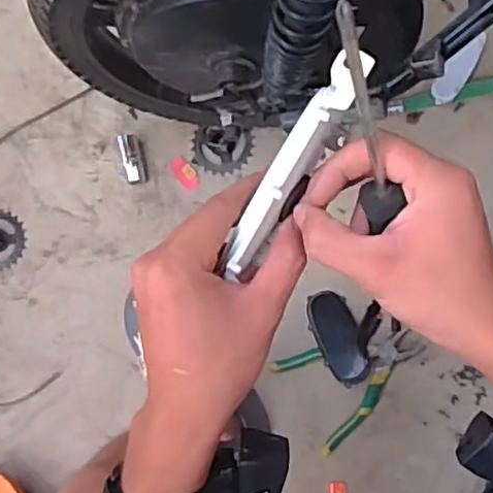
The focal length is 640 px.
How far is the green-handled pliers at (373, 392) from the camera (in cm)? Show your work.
Edge pixels: (269, 367), (425, 343)
Real size across the view ≈ 20.5 cm
Size in pixels = √((425 − 269)² + (367 − 343)²) = 158 px
Distance = focal length × real size ÷ size in pixels = 640 × 20.5 ÷ 158 = 83.0 cm
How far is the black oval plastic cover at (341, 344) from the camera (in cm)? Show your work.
Edge pixels: (319, 292), (358, 383)
Real size across the view ≈ 12.8 cm
Size in pixels = √((358 − 319)² + (383 − 292)²) = 99 px
Distance = focal length × real size ÷ size in pixels = 640 × 12.8 ÷ 99 = 82.7 cm
